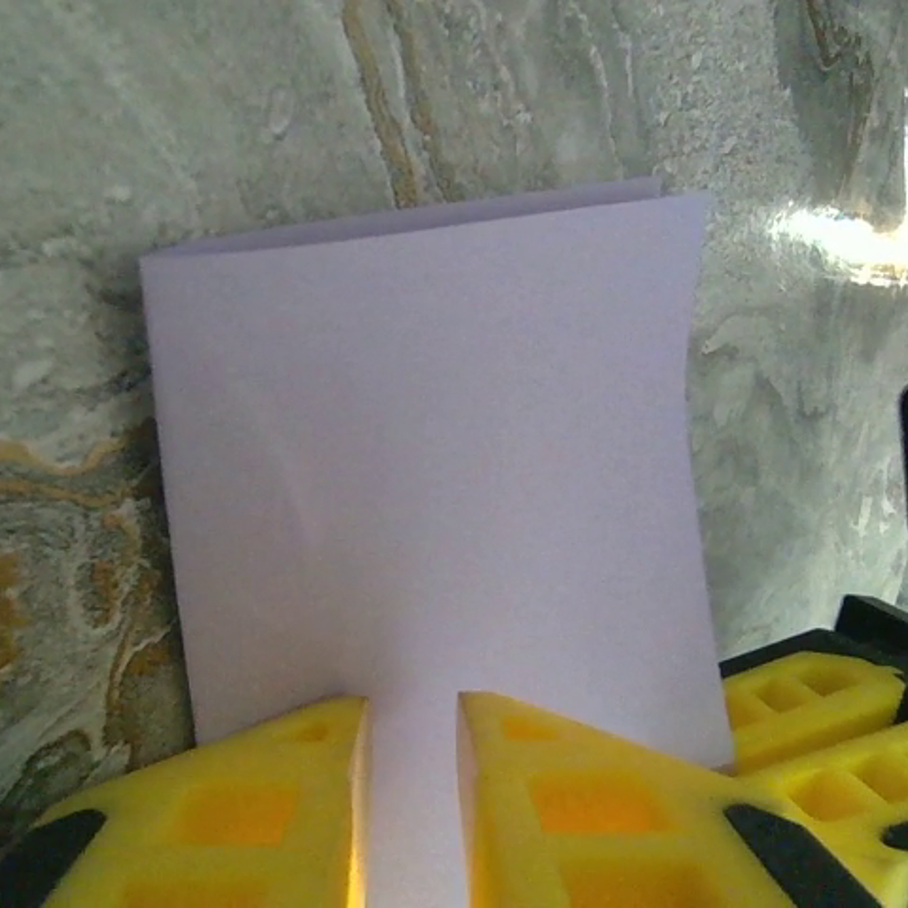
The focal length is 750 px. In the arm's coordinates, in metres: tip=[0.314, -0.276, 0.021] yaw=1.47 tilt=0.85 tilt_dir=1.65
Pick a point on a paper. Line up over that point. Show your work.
Paper: at (424, 434)
Where the gripper would land: (383, 718)
Gap right in the image ≈ 0.007 m
Gap up in the image ≈ 0.036 m
Image right, in the arm's axes = (cos(yaw), sin(yaw)) = (cos(1.47), sin(1.47)) = (0.101, 0.995)
Image up, in the arm's axes = (-sin(yaw), cos(yaw)) = (-0.995, 0.101)
Move = gap right × image right + gap up × image up = 0.007 × (0.101, 0.995) + 0.036 × (-0.995, 0.101) = (-0.035, 0.011) m
Goal = tip + move = (0.314, -0.276) + (-0.035, 0.011) = (0.279, -0.265) m
Distance to move = √((-0.035)² + 0.011²) = 0.037 m
Lined up before moving (within 0.02 m)? 0.037 ≥ 0.02, so no
